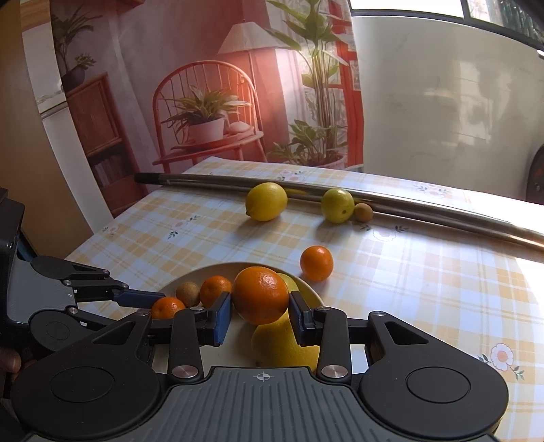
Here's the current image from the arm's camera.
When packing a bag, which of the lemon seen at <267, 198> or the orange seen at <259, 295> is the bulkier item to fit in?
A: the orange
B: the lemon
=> B
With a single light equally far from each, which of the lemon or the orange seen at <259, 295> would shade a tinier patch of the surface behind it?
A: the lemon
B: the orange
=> B
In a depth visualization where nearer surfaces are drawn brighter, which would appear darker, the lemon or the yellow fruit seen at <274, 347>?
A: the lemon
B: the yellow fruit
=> A
